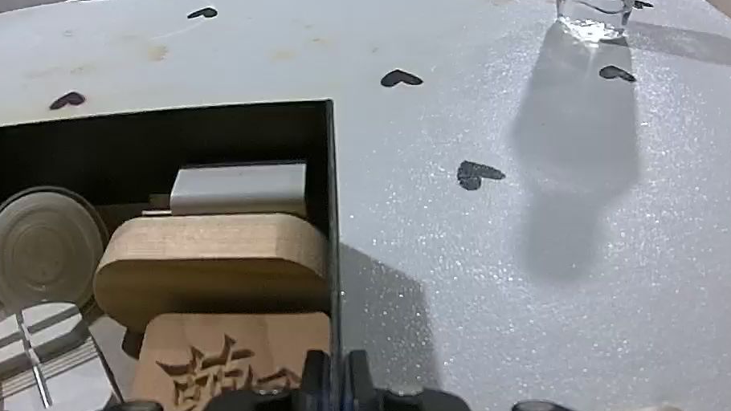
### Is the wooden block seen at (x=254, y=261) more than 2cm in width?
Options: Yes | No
Yes

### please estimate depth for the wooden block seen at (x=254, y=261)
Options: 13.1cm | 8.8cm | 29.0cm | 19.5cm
19.5cm

